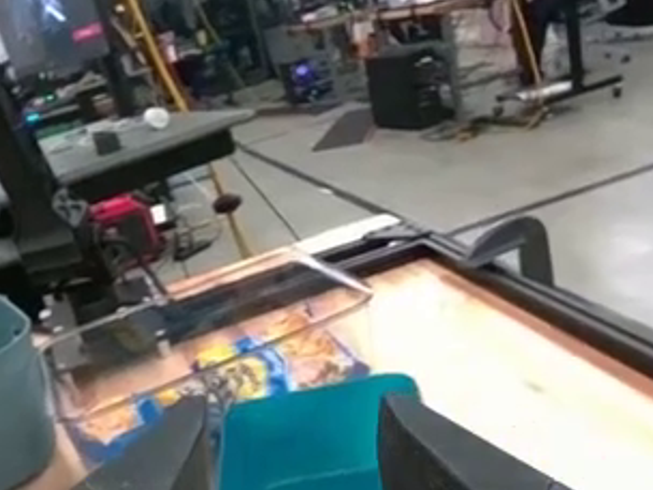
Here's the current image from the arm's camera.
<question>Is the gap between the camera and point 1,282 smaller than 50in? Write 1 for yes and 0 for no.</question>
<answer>1</answer>
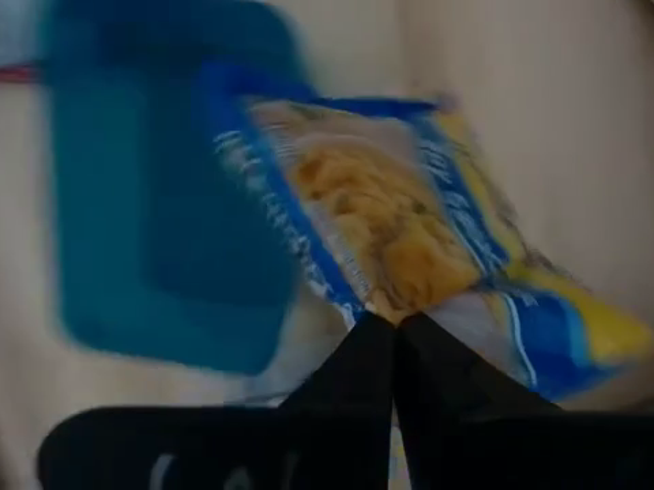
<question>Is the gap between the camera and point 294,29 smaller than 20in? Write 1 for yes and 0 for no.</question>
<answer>1</answer>
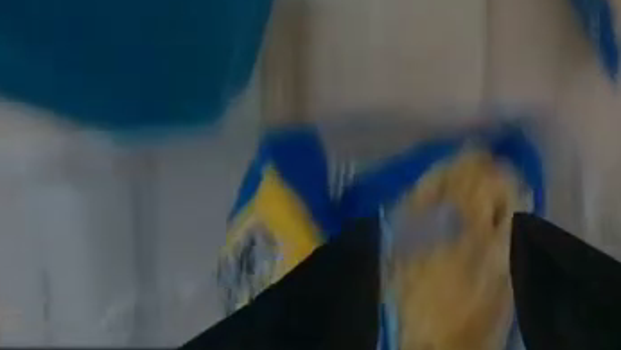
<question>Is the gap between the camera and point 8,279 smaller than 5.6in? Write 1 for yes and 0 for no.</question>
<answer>0</answer>
